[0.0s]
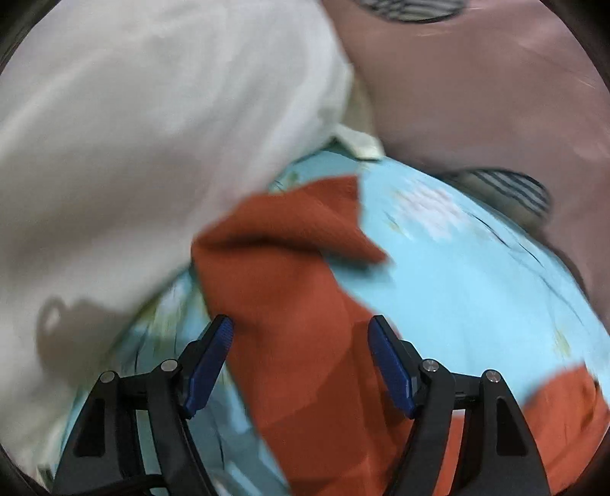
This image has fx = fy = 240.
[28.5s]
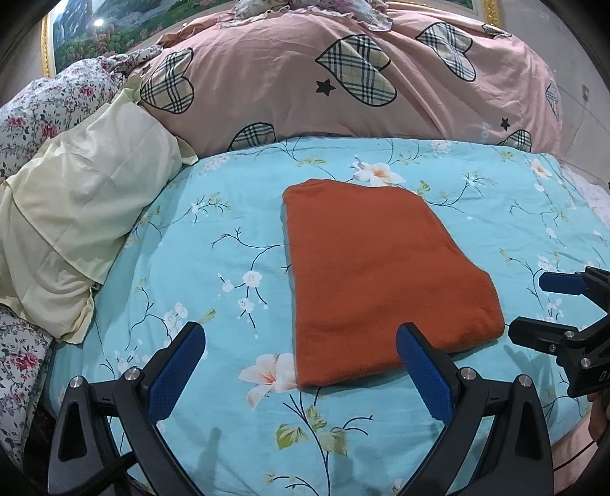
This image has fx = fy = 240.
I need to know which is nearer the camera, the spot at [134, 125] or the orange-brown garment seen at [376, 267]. the orange-brown garment seen at [376, 267]
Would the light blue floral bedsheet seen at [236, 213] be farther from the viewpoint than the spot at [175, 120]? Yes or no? no
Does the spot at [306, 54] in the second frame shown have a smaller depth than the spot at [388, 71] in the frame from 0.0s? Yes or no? no
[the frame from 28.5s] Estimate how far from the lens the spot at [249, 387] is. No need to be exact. approx. 8 inches
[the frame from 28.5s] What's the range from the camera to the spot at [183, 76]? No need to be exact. approx. 16 inches
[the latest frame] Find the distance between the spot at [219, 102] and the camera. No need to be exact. approx. 18 inches
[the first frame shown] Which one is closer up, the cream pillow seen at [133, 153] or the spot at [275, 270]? the cream pillow seen at [133, 153]
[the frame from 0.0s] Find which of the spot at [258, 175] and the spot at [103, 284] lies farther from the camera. the spot at [258, 175]
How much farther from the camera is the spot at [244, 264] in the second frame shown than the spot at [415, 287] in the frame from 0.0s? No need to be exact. 7 inches
